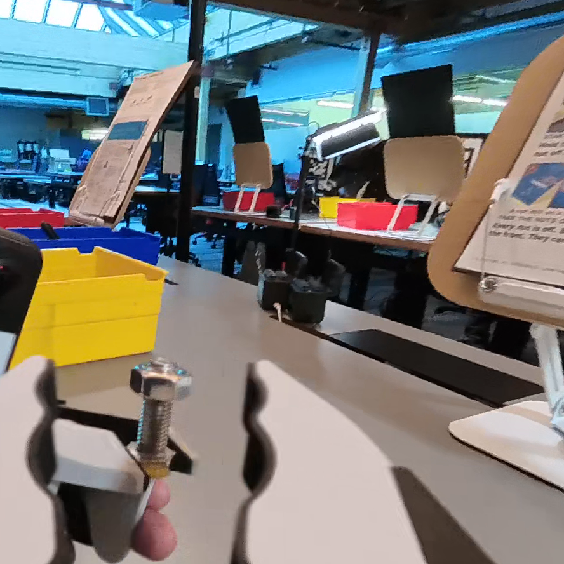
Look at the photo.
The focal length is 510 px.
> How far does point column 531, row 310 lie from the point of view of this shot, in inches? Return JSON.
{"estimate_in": 18}
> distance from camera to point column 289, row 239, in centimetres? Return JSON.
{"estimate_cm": 284}
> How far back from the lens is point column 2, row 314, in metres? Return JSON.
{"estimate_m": 0.24}
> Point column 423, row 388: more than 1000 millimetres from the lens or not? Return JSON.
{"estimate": false}
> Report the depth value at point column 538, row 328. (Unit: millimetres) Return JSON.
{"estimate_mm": 486}
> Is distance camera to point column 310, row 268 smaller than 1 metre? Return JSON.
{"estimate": false}
